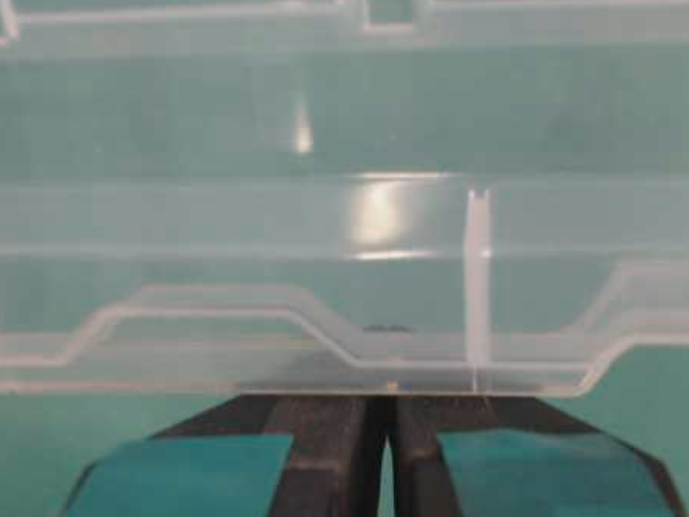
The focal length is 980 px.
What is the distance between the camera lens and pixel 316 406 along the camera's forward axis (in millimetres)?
105

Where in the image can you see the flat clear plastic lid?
[371, 217]

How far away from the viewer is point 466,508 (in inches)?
3.11

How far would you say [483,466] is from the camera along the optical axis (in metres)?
0.086

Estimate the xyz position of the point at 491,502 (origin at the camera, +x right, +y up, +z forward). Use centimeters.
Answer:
(1.2, -2.0, 8.0)

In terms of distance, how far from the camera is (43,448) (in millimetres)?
325

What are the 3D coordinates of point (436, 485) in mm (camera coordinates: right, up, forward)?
(8, -20, 84)

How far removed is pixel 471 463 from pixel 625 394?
0.837 feet

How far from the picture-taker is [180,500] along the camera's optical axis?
0.259 ft

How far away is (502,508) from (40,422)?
269mm

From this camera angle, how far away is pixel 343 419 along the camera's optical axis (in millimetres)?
100

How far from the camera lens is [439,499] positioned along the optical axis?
0.081 m

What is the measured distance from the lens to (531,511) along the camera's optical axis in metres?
0.078
